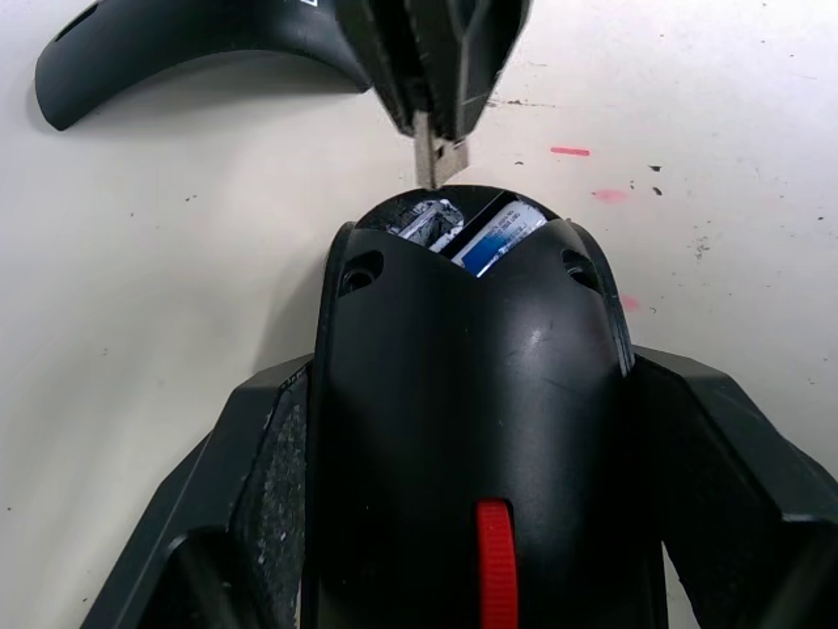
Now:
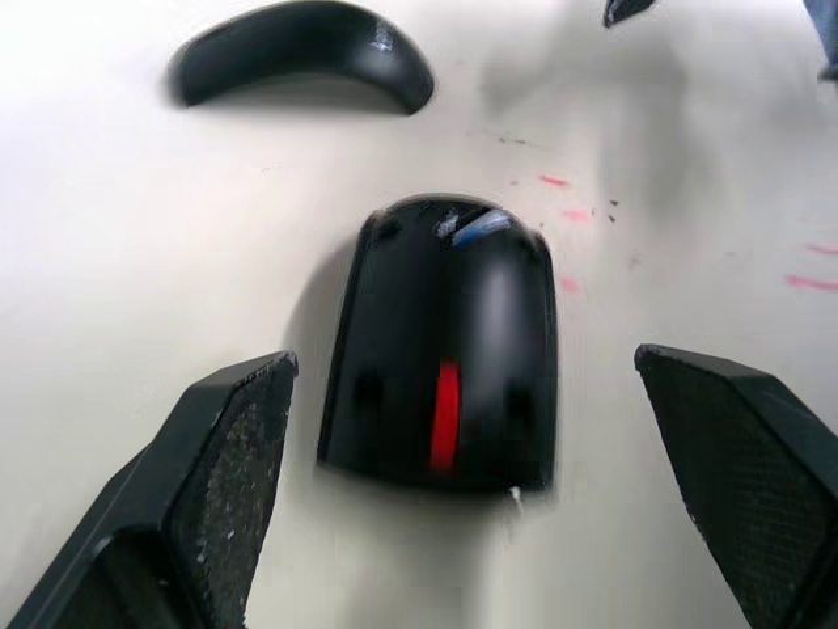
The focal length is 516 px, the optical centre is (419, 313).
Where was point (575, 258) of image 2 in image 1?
[624, 259]
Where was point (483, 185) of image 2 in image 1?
[481, 169]
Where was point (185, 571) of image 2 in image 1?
on the gripper
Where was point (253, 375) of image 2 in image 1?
on the gripper
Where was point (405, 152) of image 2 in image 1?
[366, 142]
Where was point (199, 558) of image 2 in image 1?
on the gripper
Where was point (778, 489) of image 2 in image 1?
on the gripper
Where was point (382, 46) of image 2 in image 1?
[311, 0]
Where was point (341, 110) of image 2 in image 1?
[272, 97]
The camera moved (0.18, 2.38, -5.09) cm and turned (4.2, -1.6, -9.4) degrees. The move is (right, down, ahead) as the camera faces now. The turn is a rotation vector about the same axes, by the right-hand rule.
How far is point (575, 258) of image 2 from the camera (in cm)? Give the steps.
Match in image 1: (624, 259)
Lens distortion: small
Corrected for the turn = (624, 259) rotated by (-4.2, 1.6, 9.4) degrees = (643, 332)
Parallax in y = 332 − 258 = 74 px
Pixels from centre = 332 − 313 = 19 px
Depth = (focal length × move down − pixels from centre × move ahead) / parallax = (516 × 2.38 − 19 × (-5.09)) / 74 = (1228.08 − (-96.71)) / 74 = 1324.79 / 74 = 17.9 cm
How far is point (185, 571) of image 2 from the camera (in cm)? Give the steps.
Match in image 1: it moves with the camera, so can't triangulate
Depth by eye ≈ 5.7 cm
